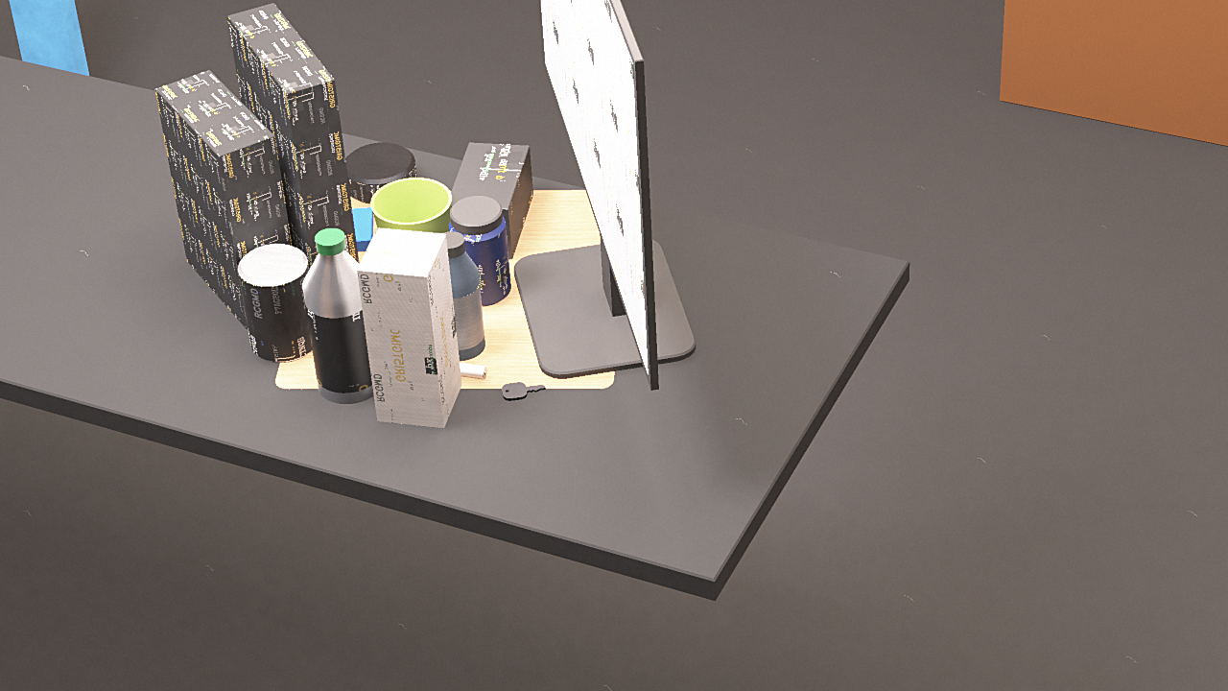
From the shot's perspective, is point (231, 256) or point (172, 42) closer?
point (231, 256)

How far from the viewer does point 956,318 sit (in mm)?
4031

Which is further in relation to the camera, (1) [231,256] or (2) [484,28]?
(2) [484,28]

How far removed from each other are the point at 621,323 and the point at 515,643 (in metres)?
0.864

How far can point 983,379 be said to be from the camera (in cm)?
390.9

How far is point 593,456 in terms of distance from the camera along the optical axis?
2.621 m

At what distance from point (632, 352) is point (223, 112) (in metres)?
0.504

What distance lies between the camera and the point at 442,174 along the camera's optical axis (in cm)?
303.5

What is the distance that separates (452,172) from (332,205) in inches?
12.54

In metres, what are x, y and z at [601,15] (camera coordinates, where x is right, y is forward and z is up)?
(-0.012, 2.433, 0.311)

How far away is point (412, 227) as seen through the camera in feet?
9.153

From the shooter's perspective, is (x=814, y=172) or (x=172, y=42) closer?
(x=814, y=172)

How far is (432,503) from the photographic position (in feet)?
8.469

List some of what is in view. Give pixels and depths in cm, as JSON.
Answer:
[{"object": "can", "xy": [275, 302], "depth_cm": 271.1}, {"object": "block", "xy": [363, 227], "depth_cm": 292.7}]

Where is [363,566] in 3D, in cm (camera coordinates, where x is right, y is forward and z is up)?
(-35.5, 364.6, -31.3)

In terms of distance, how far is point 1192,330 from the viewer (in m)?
3.979

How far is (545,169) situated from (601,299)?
5.320 feet

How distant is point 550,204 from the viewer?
2975 mm
